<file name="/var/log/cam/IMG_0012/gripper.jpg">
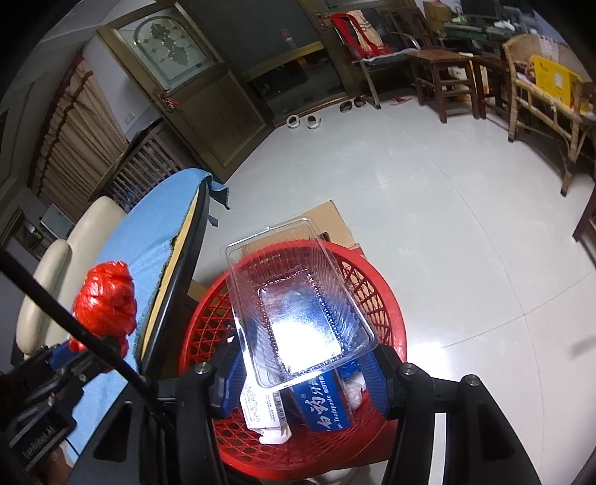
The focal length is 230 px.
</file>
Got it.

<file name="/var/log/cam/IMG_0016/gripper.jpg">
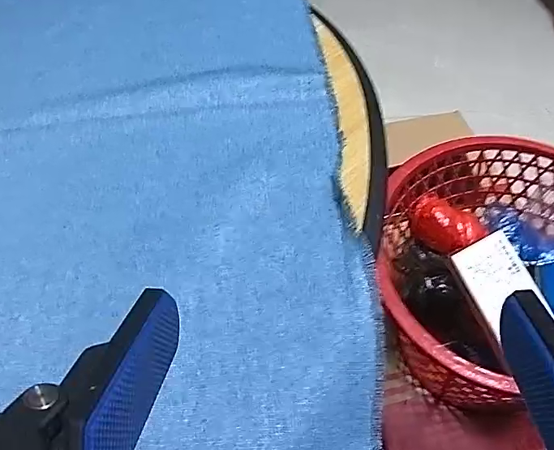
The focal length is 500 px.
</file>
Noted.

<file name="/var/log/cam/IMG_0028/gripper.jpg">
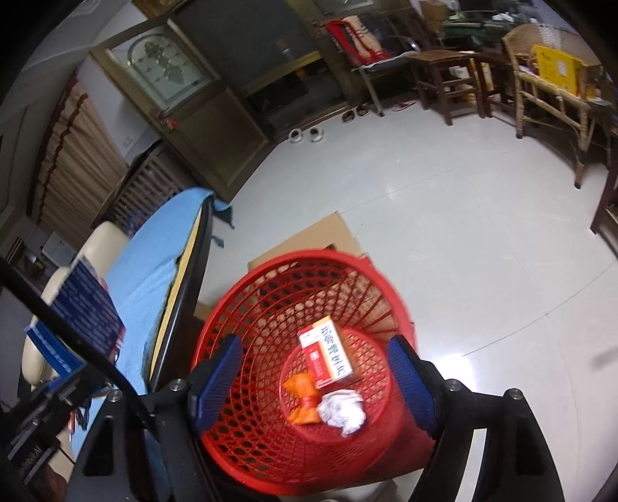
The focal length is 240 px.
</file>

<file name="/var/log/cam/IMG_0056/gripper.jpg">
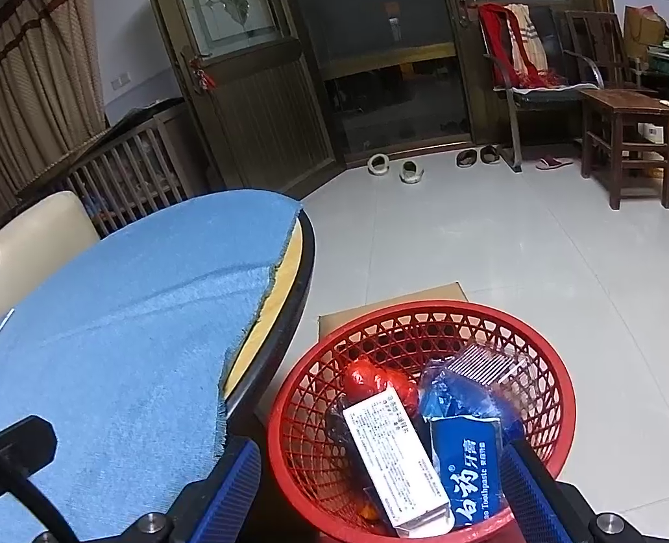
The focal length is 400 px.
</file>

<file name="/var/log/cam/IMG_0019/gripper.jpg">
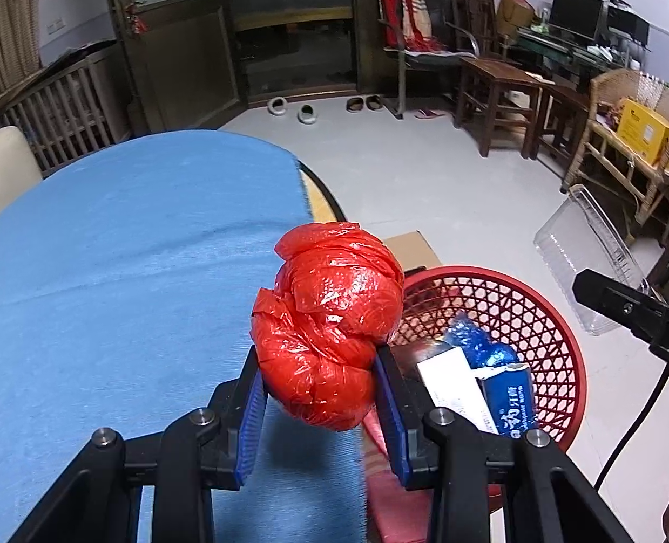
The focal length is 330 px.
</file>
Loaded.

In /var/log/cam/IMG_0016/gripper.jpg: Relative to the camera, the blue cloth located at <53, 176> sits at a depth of 35.9cm.
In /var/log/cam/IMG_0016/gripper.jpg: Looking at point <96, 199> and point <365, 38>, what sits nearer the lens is point <96, 199>.
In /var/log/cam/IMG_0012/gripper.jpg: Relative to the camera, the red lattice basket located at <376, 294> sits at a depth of 19.8cm.
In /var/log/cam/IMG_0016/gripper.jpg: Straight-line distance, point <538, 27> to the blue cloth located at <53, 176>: 189.3cm.
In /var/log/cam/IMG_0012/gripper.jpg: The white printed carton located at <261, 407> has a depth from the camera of 19.1cm.
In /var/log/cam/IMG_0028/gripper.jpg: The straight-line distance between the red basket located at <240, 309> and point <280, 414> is 16.3cm.
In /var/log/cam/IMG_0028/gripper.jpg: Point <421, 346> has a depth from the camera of 66.9cm.
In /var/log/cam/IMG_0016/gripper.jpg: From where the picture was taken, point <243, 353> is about 25.8cm away.
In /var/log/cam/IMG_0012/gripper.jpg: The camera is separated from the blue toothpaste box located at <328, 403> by 18.5cm.
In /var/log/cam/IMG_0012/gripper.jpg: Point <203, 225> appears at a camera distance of 32.4cm.
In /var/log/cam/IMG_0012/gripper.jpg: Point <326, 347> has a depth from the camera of 12.4cm.
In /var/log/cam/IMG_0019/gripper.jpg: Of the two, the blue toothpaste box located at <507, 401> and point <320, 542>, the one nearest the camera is point <320, 542>.
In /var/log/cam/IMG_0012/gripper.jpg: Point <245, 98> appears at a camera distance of 186.9cm.
